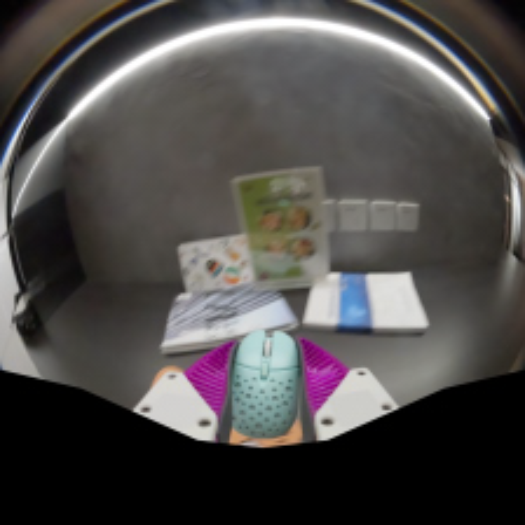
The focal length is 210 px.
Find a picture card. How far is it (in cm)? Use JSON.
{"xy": [282, 228], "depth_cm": 50.8}
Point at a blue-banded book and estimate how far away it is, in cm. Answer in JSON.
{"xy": [364, 301], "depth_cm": 45.0}
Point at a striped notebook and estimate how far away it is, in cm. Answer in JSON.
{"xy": [228, 322], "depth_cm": 45.7}
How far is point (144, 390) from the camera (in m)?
0.287
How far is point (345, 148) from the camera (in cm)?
47.3
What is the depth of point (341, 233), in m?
0.572
